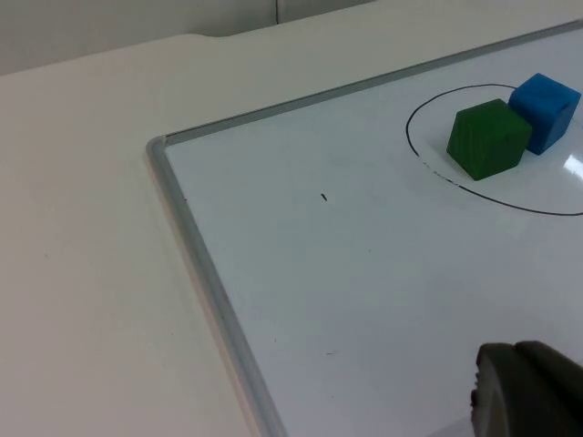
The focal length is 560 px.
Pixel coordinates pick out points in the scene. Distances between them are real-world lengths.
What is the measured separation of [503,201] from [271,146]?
23.2 centimetres

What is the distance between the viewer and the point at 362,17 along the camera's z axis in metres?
0.76

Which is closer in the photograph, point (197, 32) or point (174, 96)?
point (174, 96)

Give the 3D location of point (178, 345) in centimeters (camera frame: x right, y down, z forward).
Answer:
(-8.8, 8.8, 42.3)

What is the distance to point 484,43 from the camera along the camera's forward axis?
2.332 feet

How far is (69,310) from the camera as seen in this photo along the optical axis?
1.460ft

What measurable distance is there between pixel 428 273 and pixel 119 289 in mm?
254

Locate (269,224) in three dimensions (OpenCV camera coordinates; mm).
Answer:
(-24, -4, 504)

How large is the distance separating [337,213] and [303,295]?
0.10 metres

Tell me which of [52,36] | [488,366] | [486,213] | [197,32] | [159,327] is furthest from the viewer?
[197,32]

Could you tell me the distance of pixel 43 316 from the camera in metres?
0.44

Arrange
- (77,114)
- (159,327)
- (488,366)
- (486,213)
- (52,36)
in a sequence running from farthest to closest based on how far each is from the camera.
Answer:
(52,36), (77,114), (486,213), (159,327), (488,366)

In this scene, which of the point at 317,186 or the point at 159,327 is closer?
the point at 159,327

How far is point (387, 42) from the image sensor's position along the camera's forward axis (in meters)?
0.71

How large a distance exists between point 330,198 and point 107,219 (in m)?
0.20

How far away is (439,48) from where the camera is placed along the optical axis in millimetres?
702

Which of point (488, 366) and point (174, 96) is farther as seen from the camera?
point (174, 96)

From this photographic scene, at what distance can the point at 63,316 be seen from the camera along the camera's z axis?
44.2cm

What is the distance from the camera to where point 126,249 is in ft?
1.60

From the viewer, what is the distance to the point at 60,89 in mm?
650

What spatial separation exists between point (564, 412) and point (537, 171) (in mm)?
503

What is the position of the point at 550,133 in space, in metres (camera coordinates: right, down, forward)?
(0.243, -0.091, 0.537)

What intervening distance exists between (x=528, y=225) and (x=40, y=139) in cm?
49.0
